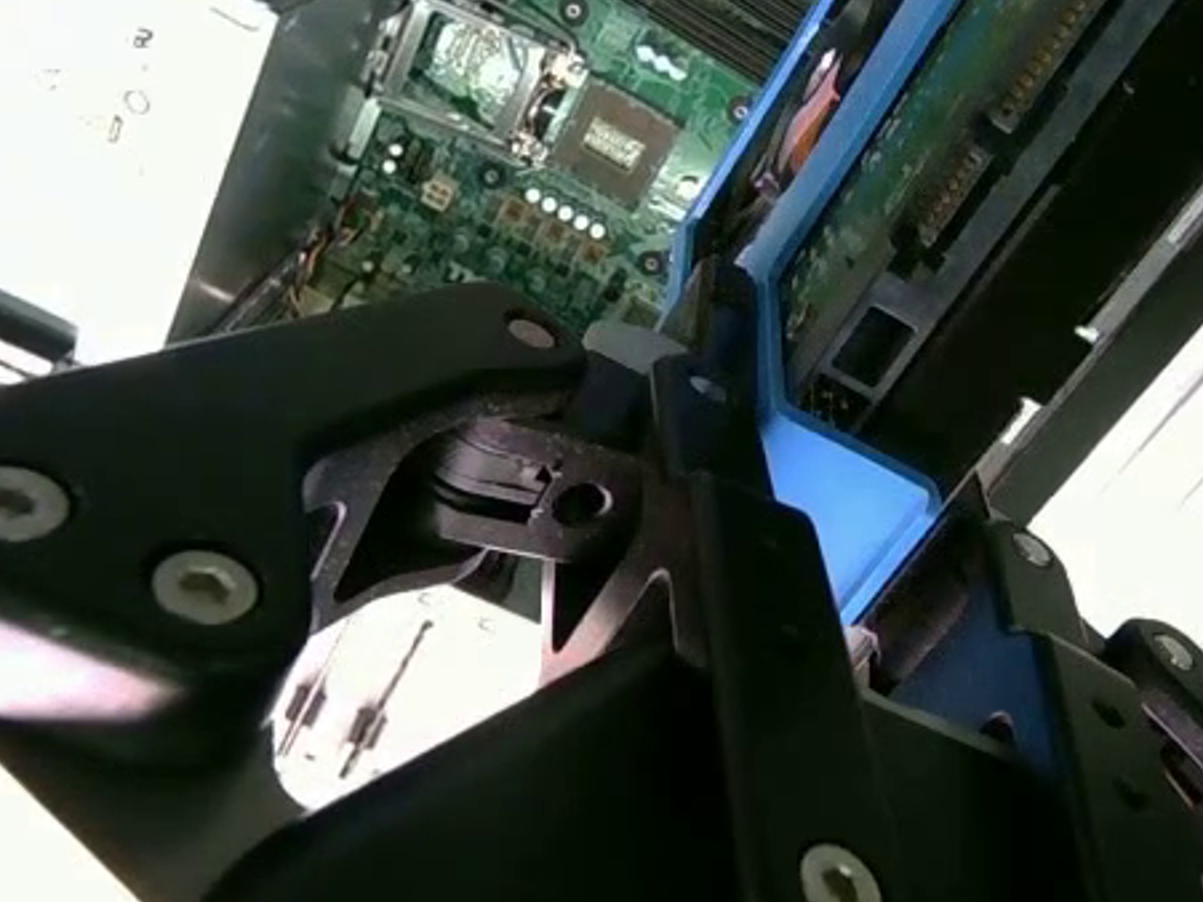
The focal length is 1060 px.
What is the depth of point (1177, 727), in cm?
11.4
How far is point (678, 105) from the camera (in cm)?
42.2
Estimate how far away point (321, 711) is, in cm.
59.2
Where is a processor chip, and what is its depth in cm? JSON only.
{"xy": [614, 140], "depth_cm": 42.5}
